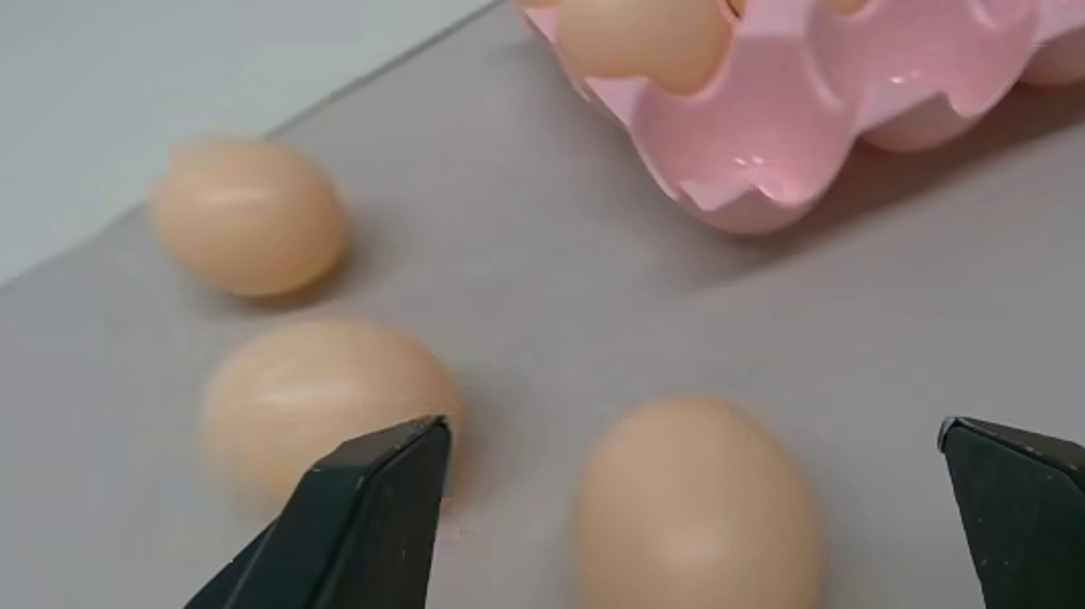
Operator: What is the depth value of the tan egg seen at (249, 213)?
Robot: 18.6 centimetres
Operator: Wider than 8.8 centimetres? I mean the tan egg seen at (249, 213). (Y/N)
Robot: N
